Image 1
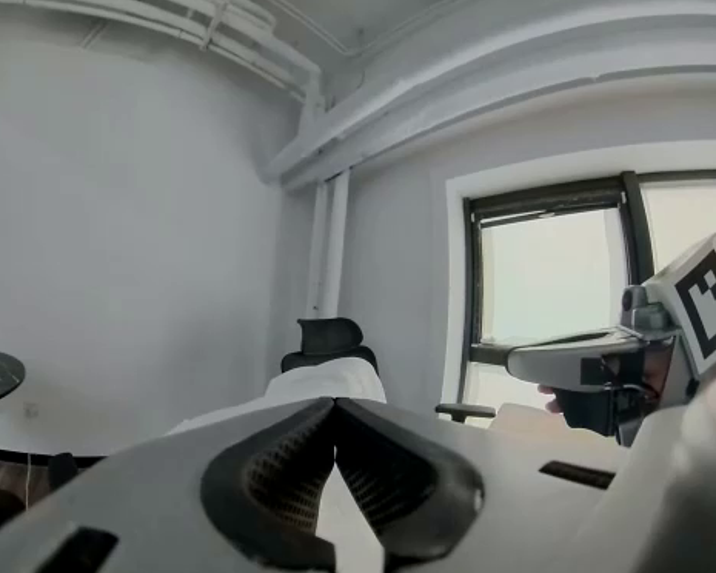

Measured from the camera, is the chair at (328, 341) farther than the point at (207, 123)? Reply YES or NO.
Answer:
NO
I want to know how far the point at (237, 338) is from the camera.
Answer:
Roughly 145.9 cm.
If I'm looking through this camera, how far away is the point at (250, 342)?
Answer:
About 152.6 cm.
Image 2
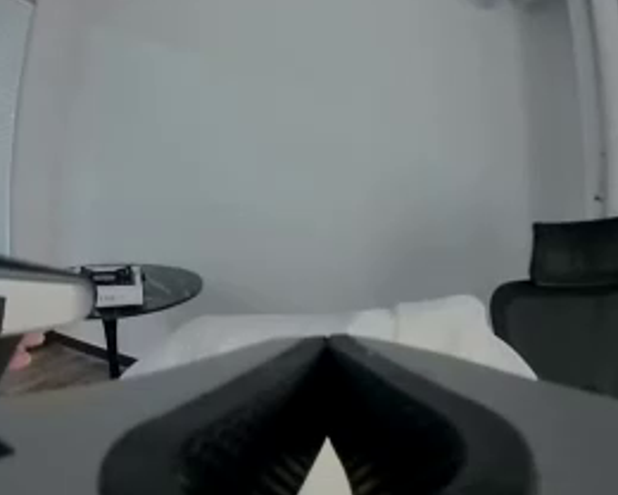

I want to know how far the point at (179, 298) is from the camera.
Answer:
I'd say 139.8 cm.
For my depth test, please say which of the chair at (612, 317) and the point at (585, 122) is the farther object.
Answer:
It's the point at (585, 122).
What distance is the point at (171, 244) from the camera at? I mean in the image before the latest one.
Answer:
It's roughly 114.6 cm from the lens.
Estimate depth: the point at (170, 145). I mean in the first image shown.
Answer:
It's roughly 108.7 cm from the lens.
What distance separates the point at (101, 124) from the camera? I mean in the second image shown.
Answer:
Maybe 206.8 cm.
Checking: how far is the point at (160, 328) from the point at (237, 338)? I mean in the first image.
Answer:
About 51.1 cm.
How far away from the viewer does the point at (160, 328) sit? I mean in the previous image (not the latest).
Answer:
The camera is 108.9 cm from the point at (160, 328).
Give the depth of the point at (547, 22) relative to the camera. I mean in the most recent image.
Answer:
The camera is 127.9 cm from the point at (547, 22).
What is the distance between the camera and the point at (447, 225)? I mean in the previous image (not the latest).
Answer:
Somewhere near 118.0 cm.
